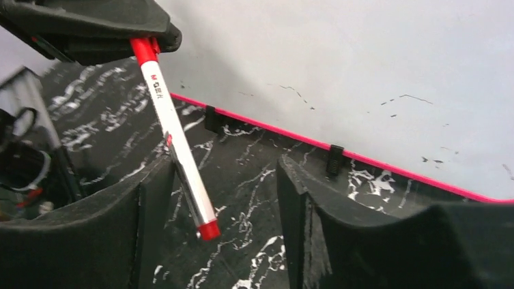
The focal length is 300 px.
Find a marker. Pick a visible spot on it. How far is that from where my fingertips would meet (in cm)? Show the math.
Where the fingertips would meet: at (223, 163), depth ≈ 14.9 cm
Marker: at (170, 132), depth ≈ 15.0 cm
Forward = object depth - fingertip depth = 15.0 - 14.9 = 0.1 cm
Right of the fingertips ≈ -2.6 cm
Down from the fingertips ≈ -1.6 cm
Distance = √(forward² + right² + down²) = √(0.1² + (-2.6)² + (-1.6)²) = 3.1 cm
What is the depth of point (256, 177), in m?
0.34
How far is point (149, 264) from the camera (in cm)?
11.6
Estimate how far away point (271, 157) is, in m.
0.35
